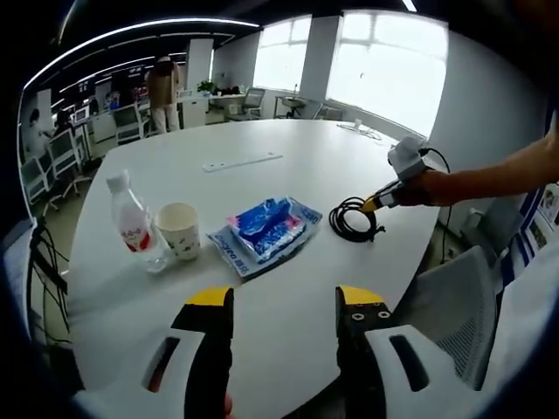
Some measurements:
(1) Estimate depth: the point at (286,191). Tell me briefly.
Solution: 0.48 meters, roughly.
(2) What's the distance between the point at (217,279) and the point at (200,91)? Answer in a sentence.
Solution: It comes to 3.82 meters.
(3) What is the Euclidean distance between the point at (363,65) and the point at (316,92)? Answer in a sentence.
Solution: They're about 0.97 meters apart.
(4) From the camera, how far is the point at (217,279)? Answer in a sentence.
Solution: It's about 0.26 meters away.
